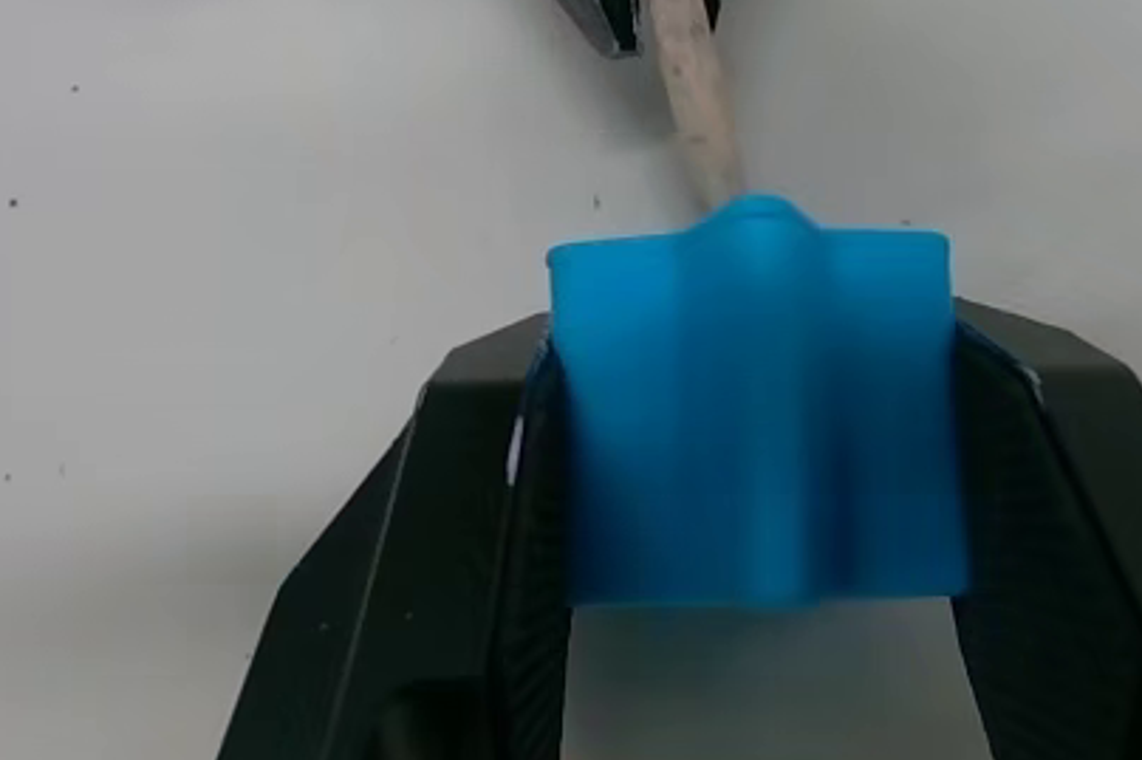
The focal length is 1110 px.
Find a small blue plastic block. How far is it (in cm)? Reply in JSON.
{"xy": [756, 360], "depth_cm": 7.8}
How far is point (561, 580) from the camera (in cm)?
7.9
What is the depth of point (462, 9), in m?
0.114
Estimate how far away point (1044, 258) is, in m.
0.105
